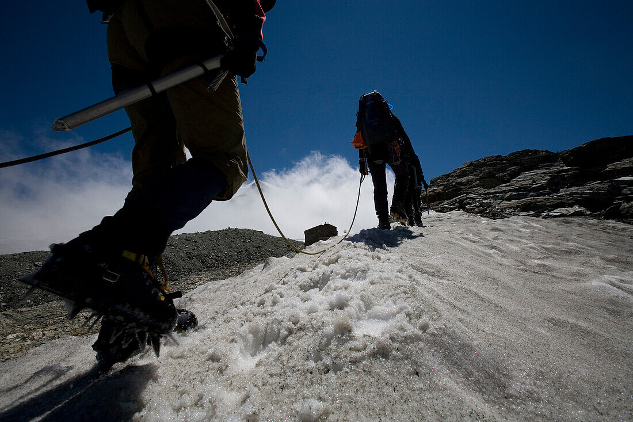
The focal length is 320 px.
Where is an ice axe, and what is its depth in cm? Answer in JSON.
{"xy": [141, 94], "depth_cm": 77.5}
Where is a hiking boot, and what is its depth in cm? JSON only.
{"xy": [105, 285], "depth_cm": 67.0}
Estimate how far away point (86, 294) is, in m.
0.664
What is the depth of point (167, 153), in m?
0.934
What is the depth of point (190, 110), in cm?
80.1
